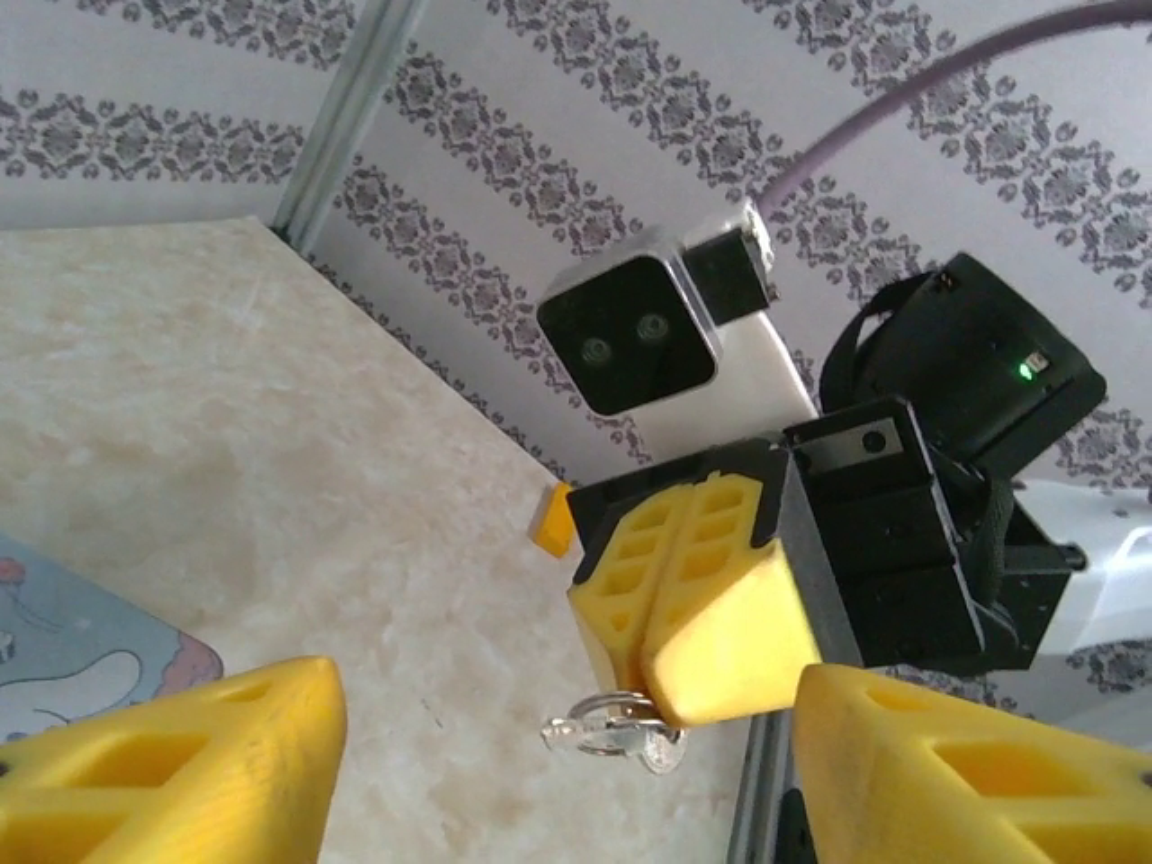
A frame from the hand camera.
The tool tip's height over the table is 300mm.
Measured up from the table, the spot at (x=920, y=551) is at 314mm.
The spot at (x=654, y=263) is 327mm above the table.
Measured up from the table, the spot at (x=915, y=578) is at 308mm.
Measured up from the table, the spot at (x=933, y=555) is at 315mm.
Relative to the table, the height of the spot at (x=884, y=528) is 312mm.
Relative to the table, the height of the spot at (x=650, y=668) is 285mm.
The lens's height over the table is 366mm.
